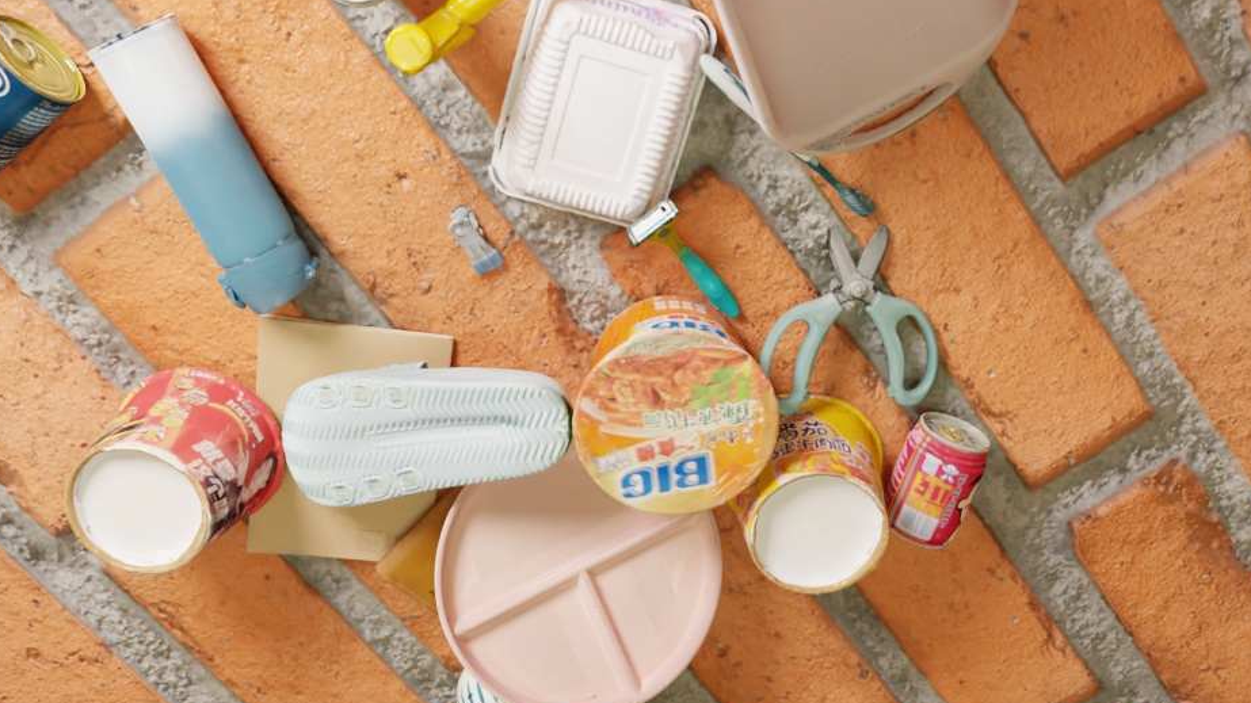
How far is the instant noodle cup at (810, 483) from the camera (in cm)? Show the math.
Edges: (812, 396), (812, 594)
Actual size across the line of sight ≈ 15.8 cm
Apparent size = 594 - 396 = 198 px
Focal length ≈ 1240 px
Depth = focal length * actual size / apparent size = 1240 * 15.8 / 198 = 98.9 cm
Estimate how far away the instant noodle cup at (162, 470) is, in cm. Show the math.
Edges: (84, 546), (257, 396)
Actual size across the line of sight ≈ 17.4 cm
Apparent size = sqrt((257 - 84)^2 + (546 - 396)^2) = 229 px
Depth = focal length * actual size / apparent size = 1240 * 17.4 / 229 = 94.2 cm
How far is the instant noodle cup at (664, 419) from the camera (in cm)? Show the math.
Edges: (675, 296), (675, 514)
Actual size across the line of sight ≈ 16.6 cm
Apparent size = 514 - 296 = 218 px
Depth = focal length * actual size / apparent size = 1240 * 16.6 / 218 = 94.4 cm
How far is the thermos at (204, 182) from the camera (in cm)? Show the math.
Edges: (130, 32), (286, 304)
Actual size across the line of sight ≈ 22.5 cm
Apparent size = sqrt((286 - 130)^2 + (304 - 32)^2) = 314 px
Depth = focal length * actual size / apparent size = 1240 * 22.5 / 314 = 88.9 cm
